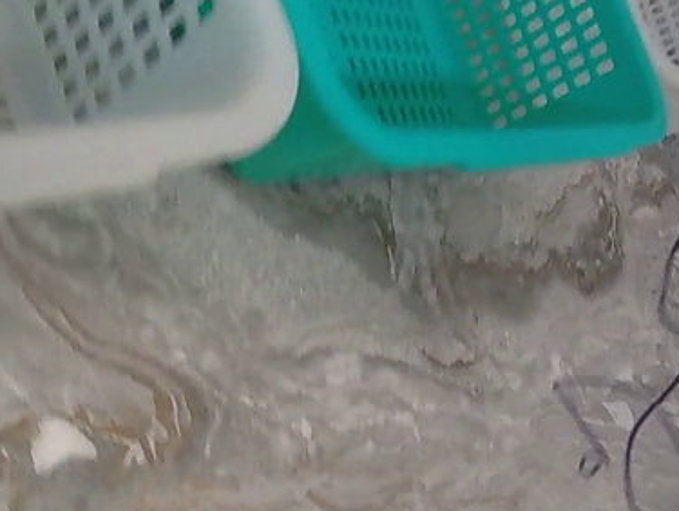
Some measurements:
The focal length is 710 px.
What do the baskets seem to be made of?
They seem to be made of plastic.
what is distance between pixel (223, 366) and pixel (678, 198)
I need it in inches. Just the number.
19.4
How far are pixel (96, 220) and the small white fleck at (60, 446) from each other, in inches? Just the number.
3.5
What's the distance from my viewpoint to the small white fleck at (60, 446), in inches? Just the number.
9.4
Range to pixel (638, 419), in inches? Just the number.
18.6
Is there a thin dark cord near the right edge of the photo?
Yes, a thin dark cord curves along the right side.
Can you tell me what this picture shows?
It shows parts of white and teal baskets with slotted holes on a grey and brown marbled surface, with a thin dark cord at the right edge.
